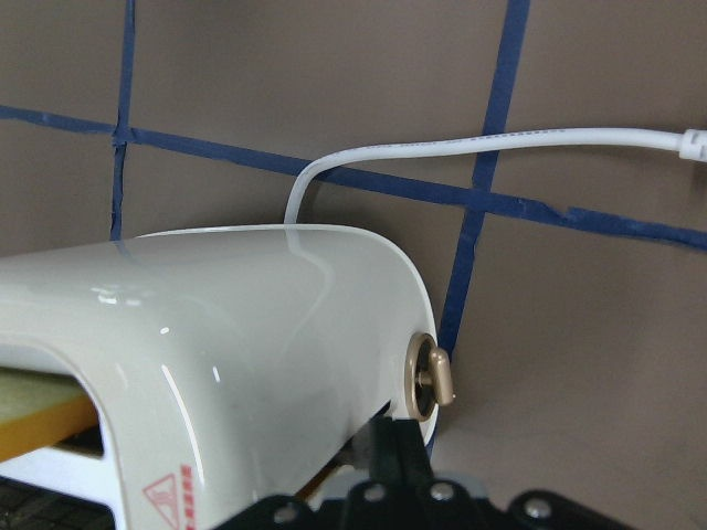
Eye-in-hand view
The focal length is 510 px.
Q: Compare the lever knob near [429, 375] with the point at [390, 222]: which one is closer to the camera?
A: the lever knob near [429, 375]
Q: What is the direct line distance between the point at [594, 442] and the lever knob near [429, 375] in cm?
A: 9.2 cm
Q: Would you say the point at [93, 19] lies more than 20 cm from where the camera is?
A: yes
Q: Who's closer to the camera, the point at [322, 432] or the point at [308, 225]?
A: the point at [322, 432]
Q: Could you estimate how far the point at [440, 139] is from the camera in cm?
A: 25.6 cm
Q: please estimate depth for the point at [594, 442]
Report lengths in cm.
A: 24.5 cm
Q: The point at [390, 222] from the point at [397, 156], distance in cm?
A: 3.5 cm
